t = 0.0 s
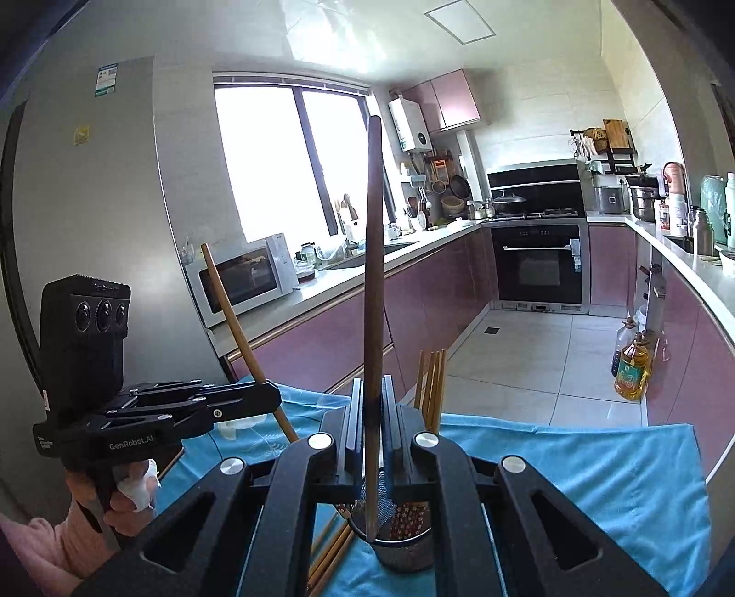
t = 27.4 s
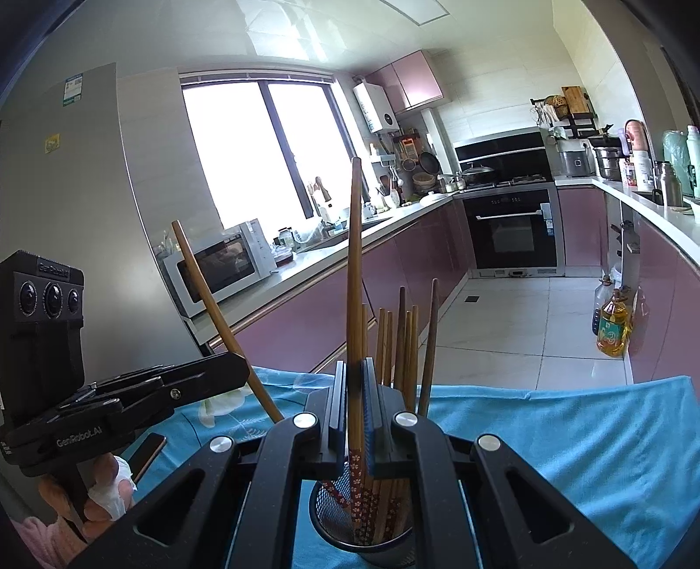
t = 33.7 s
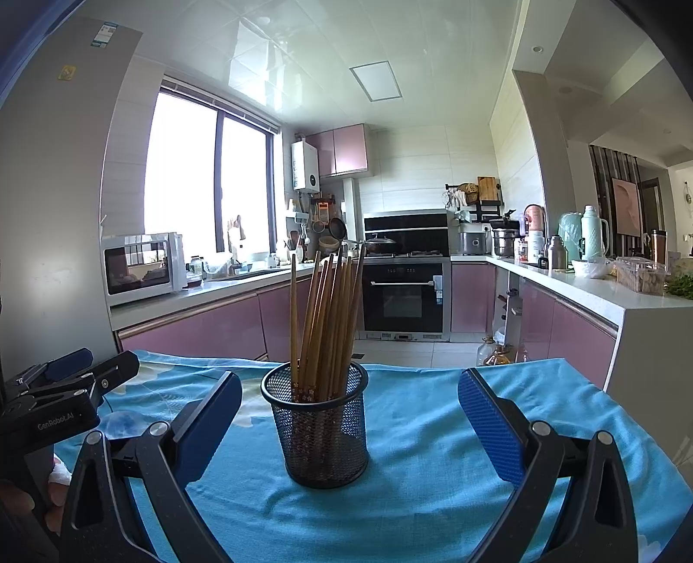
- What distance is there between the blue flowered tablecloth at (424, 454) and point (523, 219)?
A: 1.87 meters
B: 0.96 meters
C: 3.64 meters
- A: 1.87 meters
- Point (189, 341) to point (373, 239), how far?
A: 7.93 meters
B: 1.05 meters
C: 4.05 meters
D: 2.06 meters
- D: 2.06 meters
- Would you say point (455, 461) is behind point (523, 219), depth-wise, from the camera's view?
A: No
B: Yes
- A: No
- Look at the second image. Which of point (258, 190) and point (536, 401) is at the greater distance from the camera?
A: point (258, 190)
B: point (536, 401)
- A: point (258, 190)
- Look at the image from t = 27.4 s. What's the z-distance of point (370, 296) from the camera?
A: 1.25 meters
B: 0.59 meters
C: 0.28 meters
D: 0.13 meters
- A: 1.25 meters
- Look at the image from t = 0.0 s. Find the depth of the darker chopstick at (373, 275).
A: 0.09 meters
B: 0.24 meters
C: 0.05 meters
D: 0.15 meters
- A: 0.09 meters
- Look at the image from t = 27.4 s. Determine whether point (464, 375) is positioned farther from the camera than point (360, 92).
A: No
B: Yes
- A: No
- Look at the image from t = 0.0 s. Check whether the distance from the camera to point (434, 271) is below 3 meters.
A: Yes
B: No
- A: Yes
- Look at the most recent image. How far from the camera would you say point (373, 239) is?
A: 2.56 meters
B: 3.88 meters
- A: 2.56 meters
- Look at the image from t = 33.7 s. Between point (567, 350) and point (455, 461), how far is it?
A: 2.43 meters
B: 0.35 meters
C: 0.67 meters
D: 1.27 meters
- C: 0.67 meters
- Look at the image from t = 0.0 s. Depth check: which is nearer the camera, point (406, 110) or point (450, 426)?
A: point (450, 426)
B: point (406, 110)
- A: point (450, 426)
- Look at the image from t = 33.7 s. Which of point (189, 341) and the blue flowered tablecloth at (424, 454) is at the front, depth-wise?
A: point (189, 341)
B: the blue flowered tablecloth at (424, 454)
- B: the blue flowered tablecloth at (424, 454)
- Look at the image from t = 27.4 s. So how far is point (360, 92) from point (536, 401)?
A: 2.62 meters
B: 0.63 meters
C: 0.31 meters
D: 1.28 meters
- A: 2.62 meters
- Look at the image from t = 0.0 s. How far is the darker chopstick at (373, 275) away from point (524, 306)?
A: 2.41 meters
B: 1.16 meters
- A: 2.41 meters
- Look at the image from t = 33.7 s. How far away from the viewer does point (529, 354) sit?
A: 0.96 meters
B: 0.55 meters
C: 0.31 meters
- A: 0.96 meters
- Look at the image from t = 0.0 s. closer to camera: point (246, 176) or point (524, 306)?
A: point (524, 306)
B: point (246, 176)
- B: point (246, 176)
